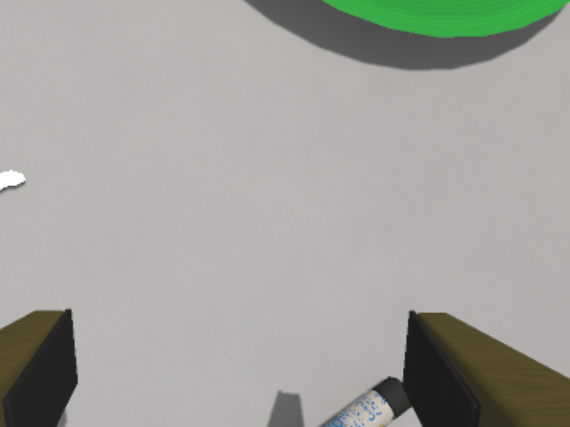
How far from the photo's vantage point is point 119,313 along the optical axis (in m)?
0.17

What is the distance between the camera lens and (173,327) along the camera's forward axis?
0.560ft

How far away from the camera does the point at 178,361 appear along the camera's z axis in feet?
0.56

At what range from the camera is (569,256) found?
0.23 metres

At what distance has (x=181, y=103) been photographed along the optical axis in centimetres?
18.2

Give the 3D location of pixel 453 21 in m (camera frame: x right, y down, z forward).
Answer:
(0.057, -0.066, 0.206)

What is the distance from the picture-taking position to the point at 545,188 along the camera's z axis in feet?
0.76

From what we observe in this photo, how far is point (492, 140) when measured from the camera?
22.5cm

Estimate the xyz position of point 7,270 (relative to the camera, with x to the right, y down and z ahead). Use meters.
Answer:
(-0.080, 0.016, 0.155)

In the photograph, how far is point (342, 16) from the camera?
0.21 m

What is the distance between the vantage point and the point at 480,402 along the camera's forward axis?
3.37 inches
